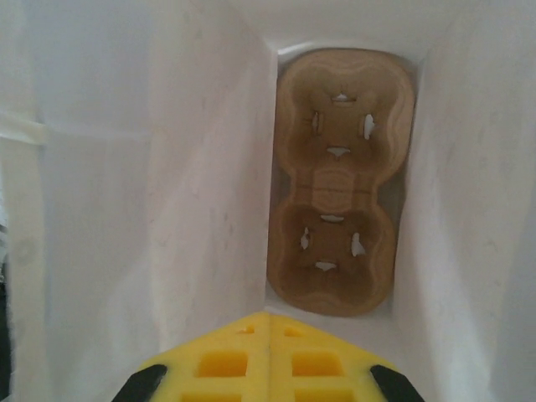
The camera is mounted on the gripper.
How far is the brown moulded-cardboard two-cup carrier at pixel column 334, row 184 in front of your fingers, counting only the direction they point? Reply in plain English.
=> 179 mm or so.
Left/right offset of the brown moulded-cardboard two-cup carrier at pixel column 334, row 184 with respect to the end effector? Reply in plain English.
=> Close to 52 mm right.
